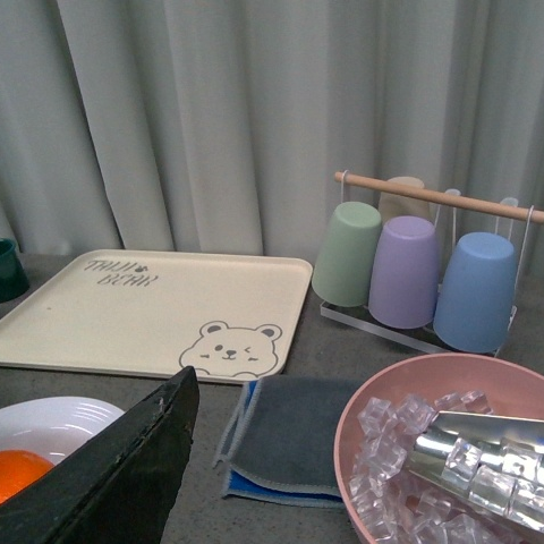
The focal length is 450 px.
So if the pink bowl @ (519, 393) were to go to where the orange @ (5, 470) is, what's that move in the camera's left/right, up/down and forward/back? [centimeters] -> 40.6 left, 4.9 down and 3.8 back
The plate @ (53, 425) is fixed in place; which horizontal direction should the pink bowl @ (519, 393) be shifted to reach it? -> left
Quick question: up or down in the image to get the gripper away from the plate @ (53, 425)? -> up
